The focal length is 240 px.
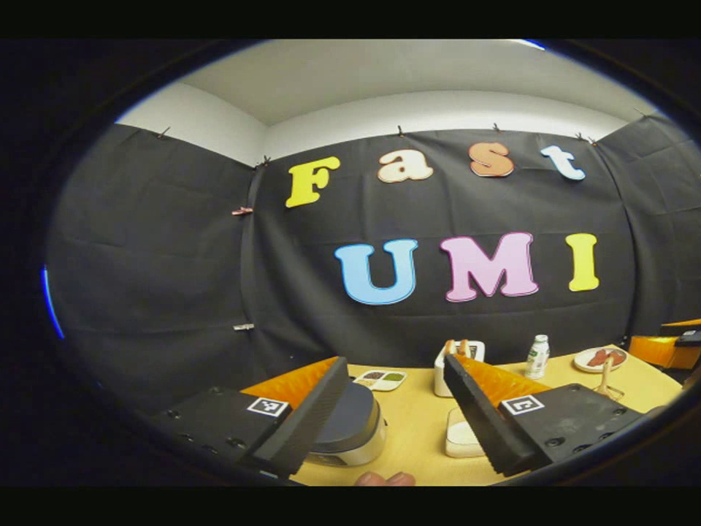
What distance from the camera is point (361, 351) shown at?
0.92 metres

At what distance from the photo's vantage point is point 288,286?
100.5cm

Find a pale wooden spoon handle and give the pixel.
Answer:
[605, 373]

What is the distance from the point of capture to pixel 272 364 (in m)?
1.06

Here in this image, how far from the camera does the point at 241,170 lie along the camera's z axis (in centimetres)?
110.8

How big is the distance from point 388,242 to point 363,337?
0.45 meters

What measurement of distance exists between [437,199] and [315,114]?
1018 mm

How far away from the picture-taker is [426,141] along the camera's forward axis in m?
0.82

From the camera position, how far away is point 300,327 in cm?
100.5

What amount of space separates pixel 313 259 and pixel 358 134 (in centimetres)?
76.3

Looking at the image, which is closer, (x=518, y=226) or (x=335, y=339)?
(x=518, y=226)

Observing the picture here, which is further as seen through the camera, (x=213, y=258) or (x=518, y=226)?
(x=213, y=258)

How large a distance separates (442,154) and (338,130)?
0.63 metres

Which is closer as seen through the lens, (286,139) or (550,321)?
(550,321)

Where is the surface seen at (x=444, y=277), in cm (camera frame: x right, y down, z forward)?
(34.9, 6.0, 81.7)

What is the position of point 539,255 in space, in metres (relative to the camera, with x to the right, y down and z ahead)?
(0.665, -0.037, 0.630)

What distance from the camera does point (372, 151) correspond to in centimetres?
89.0

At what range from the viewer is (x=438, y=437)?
33.2cm
